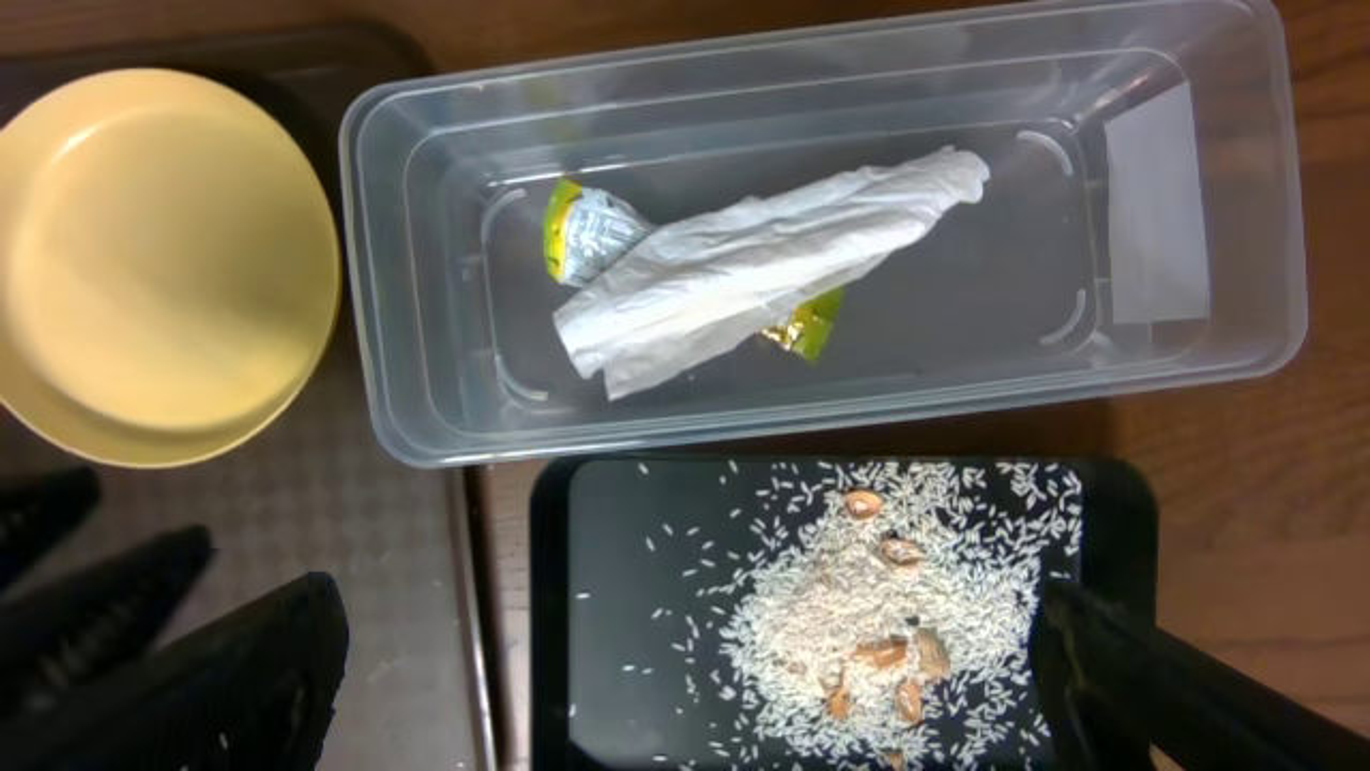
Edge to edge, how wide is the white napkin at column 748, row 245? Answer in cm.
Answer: 5.1 centimetres
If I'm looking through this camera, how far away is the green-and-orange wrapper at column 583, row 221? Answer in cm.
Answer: 30.9 centimetres
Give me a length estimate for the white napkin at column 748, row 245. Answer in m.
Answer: 0.198 metres
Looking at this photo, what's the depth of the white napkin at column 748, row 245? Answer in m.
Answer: 0.296 metres
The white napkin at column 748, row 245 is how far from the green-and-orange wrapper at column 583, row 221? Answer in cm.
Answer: 7.4 centimetres
